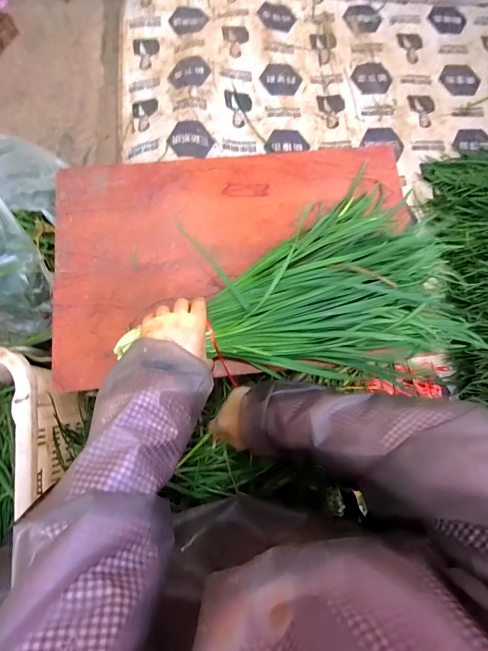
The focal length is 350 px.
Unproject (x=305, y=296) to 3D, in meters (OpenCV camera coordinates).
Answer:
(0.085, -0.040, 0.490)

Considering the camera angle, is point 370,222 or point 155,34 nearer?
point 370,222

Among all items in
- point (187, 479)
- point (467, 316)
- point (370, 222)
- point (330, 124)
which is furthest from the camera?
point (330, 124)

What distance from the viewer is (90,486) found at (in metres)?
0.32

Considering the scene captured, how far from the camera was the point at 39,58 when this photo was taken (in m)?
1.02

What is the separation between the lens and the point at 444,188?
946mm

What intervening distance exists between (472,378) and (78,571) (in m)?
0.87

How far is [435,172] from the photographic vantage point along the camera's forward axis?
953mm

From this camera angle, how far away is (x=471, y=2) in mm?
1035

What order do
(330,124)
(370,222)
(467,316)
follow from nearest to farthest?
(370,222) → (467,316) → (330,124)

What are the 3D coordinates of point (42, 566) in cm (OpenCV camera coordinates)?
(-15.1, 17.9, 26.2)

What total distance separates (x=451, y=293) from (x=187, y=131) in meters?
0.80

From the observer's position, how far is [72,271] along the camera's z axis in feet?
1.81

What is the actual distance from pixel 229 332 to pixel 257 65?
3.006 feet

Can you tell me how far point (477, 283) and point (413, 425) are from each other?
2.078ft

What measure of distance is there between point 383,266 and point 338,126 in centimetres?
66.7

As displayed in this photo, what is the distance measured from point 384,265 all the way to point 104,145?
34.61 inches

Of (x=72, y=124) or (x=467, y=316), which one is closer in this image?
(x=467, y=316)

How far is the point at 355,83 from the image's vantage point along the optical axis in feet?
3.30

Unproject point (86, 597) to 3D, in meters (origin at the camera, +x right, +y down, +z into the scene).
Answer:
(-0.116, 0.199, 0.259)

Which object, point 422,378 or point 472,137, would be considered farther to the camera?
point 472,137

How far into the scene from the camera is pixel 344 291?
1.602ft

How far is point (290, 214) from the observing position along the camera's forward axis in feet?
1.92
